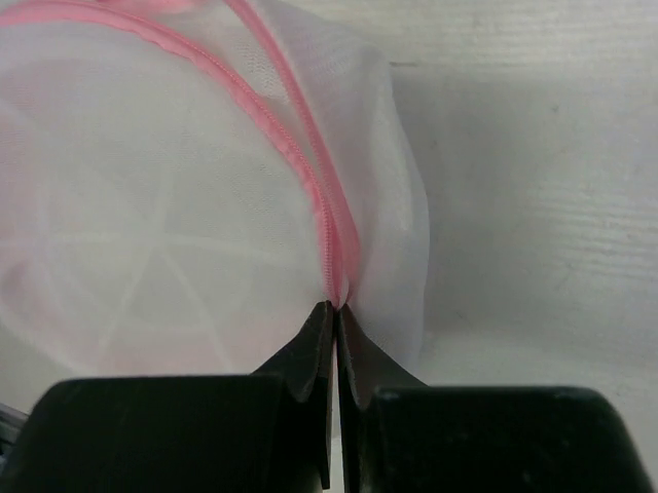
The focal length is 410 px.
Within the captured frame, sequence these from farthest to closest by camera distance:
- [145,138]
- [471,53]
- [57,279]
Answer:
[57,279] > [145,138] > [471,53]

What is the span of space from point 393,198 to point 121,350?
202mm

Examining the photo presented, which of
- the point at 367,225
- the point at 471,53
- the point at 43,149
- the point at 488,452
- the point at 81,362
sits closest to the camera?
the point at 488,452

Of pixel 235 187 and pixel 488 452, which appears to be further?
pixel 235 187

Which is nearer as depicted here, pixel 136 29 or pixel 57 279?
pixel 136 29

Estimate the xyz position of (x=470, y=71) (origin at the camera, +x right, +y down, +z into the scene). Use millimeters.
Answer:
(44, -60, 133)

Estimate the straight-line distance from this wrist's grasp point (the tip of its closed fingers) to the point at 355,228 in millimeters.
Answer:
31

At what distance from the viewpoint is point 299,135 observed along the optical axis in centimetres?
15.6

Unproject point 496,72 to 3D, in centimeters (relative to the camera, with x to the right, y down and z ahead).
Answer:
(5.2, -5.9, 13.0)

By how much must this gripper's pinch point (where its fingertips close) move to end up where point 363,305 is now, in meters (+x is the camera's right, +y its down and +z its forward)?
(0.012, 0.004, 0.018)

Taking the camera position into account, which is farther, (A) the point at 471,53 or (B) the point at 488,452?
(A) the point at 471,53

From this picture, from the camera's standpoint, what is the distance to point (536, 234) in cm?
14.3

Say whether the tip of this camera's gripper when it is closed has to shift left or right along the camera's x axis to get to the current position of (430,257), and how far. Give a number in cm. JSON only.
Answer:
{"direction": "right", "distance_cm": 3.8}

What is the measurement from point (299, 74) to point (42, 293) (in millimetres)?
228

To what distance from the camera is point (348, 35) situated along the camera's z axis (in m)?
0.142

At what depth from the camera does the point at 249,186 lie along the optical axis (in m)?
0.174

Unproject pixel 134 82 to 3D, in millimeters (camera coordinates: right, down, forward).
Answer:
(-90, -76, 178)

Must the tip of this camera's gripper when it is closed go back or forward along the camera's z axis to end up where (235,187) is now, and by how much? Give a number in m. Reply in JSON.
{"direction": "forward", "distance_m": 0.027}

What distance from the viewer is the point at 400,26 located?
0.445 ft

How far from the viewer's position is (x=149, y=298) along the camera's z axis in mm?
224

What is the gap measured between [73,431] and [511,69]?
0.143 meters

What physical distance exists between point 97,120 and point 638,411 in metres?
0.266

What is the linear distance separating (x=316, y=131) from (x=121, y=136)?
0.335 ft

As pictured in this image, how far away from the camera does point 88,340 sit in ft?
0.857

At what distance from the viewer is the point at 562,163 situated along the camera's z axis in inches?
5.21

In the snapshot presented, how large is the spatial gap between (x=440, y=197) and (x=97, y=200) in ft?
0.582

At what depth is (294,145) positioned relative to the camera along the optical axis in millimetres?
158
